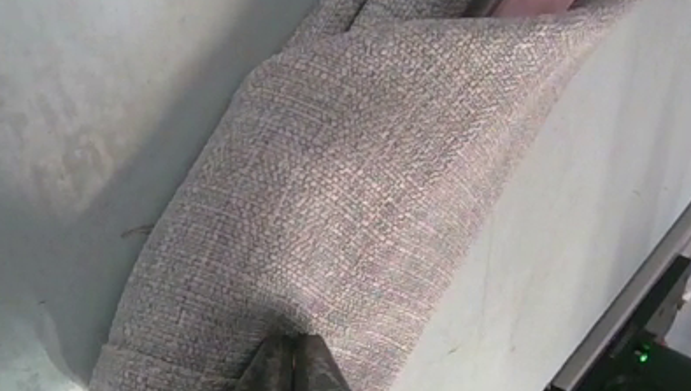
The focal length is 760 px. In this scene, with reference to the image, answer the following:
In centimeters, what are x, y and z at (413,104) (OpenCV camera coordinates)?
(1.2, -1.6, 13.7)

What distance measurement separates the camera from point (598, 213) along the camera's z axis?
347 mm

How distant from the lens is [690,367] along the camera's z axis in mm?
456

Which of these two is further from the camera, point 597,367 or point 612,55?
point 597,367

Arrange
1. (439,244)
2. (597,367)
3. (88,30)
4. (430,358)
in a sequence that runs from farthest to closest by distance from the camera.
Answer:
(597,367) > (430,358) > (439,244) > (88,30)

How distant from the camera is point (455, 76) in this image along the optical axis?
0.458ft

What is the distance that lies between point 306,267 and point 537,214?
0.555ft

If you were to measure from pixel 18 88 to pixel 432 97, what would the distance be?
0.070 metres

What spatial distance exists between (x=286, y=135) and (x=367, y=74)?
0.059 ft

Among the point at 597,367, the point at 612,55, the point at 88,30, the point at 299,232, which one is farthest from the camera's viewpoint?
the point at 597,367

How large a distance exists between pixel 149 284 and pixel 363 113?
0.048 meters

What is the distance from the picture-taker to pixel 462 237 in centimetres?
16.7

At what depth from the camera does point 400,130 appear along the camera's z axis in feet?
0.449

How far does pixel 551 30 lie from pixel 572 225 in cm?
19.0

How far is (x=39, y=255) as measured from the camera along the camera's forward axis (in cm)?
11.6

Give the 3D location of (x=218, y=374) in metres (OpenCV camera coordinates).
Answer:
(-0.023, 0.032, 0.131)

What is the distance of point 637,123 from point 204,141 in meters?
0.258

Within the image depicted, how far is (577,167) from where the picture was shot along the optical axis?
30.3 centimetres

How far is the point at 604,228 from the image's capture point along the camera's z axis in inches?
14.33

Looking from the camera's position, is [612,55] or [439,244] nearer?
[439,244]

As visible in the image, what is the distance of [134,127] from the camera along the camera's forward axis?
0.122 metres

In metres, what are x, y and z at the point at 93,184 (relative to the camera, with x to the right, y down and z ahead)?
(-0.041, -0.002, 0.120)

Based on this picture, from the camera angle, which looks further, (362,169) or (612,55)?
(612,55)
